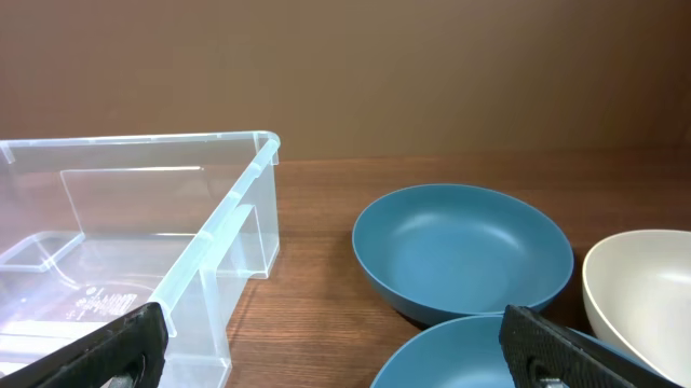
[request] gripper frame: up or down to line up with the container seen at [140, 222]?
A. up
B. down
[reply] B
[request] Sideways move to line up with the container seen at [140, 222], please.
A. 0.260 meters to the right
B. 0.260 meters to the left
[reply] B
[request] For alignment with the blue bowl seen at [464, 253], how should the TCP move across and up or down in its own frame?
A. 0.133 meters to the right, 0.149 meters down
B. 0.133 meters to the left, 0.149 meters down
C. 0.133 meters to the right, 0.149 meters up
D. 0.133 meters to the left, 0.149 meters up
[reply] A
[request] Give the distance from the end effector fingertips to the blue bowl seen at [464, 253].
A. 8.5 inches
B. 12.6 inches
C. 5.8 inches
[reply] B
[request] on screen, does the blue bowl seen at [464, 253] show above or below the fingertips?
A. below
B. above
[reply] B
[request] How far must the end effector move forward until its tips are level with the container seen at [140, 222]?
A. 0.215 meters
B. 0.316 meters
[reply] B
